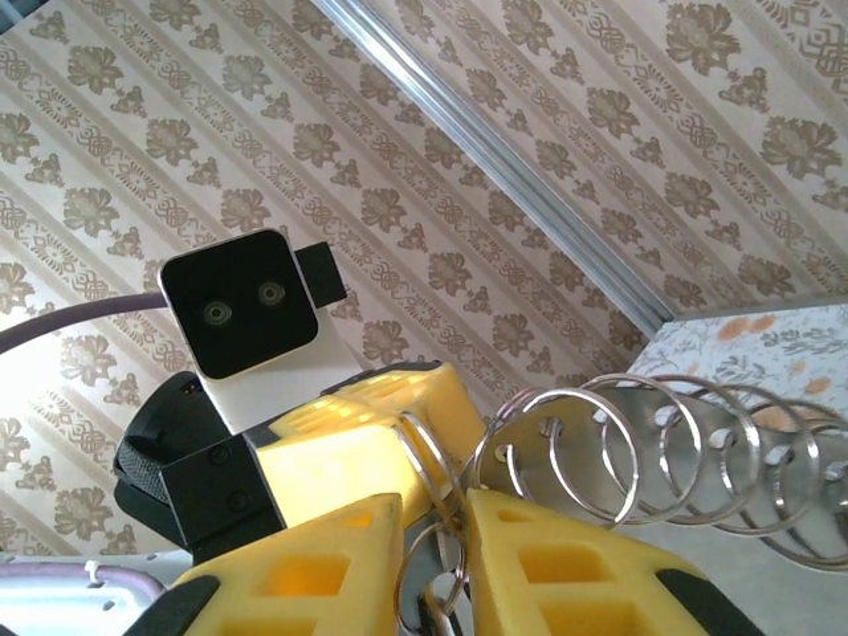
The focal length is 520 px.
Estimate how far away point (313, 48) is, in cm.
76.4
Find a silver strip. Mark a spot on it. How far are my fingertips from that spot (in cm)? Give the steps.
Where the fingertips would meet: pixel (434, 514), depth ≈ 9.3 cm
Silver strip: pixel (361, 23), depth ≈ 75.7 cm
Ahead = object depth − fingertip depth = 75.7 − 9.3 = 66.4 cm
Right of the fingertips ≈ -10.0 cm
Down from the fingertips ≈ -46.9 cm
Distance = √(ahead² + right² + down²) = √(66.4² + (-10.0)² + (-46.9)²) = 81.9 cm
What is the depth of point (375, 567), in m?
0.066
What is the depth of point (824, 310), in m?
0.526
